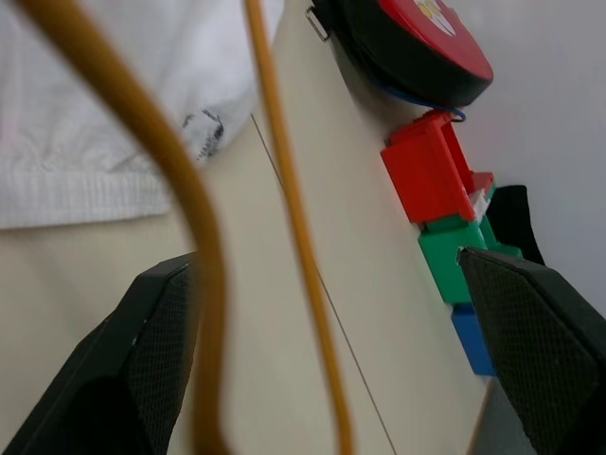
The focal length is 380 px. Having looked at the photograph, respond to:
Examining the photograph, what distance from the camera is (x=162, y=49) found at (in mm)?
204

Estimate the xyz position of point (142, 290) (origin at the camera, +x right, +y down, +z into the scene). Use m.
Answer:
(-0.030, 0.012, 0.072)

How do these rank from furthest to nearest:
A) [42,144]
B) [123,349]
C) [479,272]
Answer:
1. [42,144]
2. [479,272]
3. [123,349]

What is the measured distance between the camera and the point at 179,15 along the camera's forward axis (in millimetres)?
213

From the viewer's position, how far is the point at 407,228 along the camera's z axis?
46.8 cm

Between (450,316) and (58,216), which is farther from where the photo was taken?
(450,316)

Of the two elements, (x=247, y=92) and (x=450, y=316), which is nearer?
(x=247, y=92)

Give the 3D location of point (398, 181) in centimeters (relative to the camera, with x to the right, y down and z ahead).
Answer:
(12.1, -5.8, 46.0)

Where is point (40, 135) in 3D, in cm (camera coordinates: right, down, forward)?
(-11.8, -4.2, 16.7)

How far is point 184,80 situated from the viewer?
207mm

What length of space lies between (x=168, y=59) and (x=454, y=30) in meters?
0.364

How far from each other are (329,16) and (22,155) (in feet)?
1.140

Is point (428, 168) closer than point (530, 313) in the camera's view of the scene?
No

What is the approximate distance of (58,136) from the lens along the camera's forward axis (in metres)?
0.172

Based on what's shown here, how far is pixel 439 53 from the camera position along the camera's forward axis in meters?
0.355

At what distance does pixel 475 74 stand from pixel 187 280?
1.356 ft

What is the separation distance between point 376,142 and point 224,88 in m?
0.272

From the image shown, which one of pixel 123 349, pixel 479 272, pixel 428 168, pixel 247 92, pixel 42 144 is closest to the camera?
pixel 123 349

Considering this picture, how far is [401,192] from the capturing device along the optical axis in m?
0.464

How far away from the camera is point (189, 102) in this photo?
0.673ft

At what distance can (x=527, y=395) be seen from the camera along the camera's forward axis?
0.073 meters

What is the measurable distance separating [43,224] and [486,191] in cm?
49.6

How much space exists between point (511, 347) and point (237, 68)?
0.213 metres
